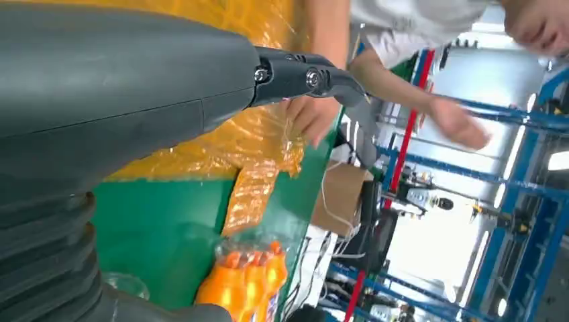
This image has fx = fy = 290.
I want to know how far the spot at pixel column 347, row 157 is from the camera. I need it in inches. about 33 inches
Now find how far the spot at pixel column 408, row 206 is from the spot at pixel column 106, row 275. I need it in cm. about 347 centimetres
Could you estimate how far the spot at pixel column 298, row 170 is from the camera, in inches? about 25 inches
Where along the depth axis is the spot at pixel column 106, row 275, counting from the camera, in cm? about 27 centimetres
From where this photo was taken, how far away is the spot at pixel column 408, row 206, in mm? about 3334 millimetres
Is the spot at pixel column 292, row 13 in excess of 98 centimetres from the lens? no
